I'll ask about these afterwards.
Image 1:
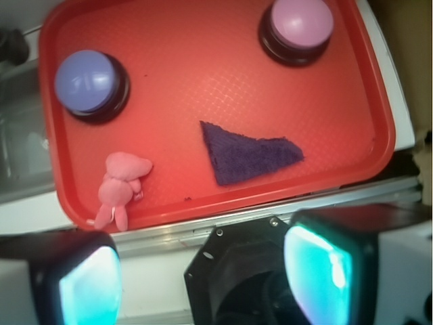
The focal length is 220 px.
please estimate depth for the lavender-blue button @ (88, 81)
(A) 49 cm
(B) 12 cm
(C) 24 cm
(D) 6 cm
C
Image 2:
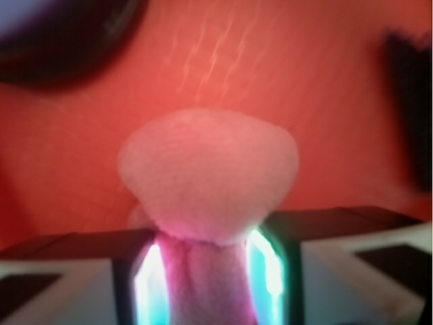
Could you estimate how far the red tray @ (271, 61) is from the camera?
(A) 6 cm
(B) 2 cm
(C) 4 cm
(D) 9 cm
D
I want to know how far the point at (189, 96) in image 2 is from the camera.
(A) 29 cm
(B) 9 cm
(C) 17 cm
B
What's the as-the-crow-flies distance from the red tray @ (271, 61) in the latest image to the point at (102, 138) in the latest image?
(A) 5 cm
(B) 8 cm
B
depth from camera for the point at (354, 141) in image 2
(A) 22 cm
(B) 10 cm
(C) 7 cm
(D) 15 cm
B
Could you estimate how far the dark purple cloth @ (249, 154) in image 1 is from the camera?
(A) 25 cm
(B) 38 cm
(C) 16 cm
A
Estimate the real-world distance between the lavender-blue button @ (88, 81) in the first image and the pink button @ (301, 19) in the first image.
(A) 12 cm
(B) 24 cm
B
